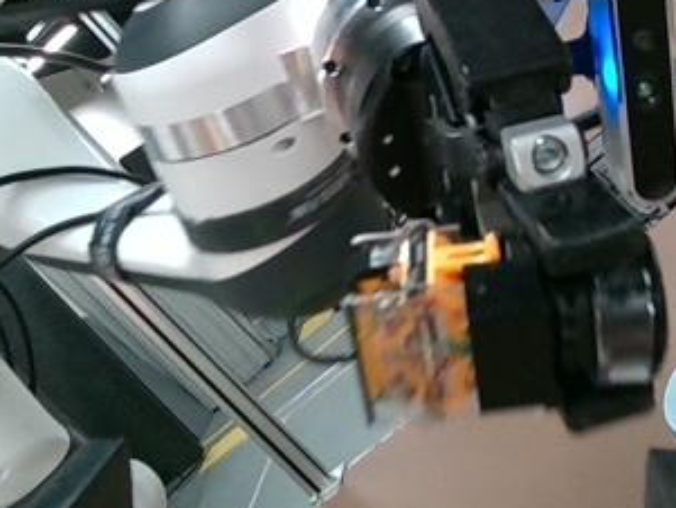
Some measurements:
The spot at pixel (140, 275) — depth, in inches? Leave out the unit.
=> 18.3
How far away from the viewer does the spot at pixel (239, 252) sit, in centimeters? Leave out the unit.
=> 41.8
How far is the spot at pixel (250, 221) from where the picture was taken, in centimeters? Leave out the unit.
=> 40.3
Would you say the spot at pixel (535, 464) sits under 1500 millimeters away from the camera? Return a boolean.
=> True
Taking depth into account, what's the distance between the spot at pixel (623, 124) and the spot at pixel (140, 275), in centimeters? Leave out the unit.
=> 27.5
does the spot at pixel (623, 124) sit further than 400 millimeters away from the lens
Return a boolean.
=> False
